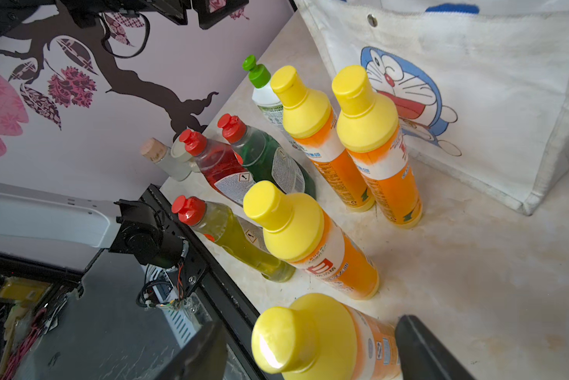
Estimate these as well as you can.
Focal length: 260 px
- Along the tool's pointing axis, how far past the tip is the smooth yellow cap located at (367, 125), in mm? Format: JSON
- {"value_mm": 145}
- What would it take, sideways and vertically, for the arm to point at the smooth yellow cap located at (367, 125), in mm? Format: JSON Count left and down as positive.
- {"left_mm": -44, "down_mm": -36}
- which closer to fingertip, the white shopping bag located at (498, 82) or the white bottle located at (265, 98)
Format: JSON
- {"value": "white shopping bag"}
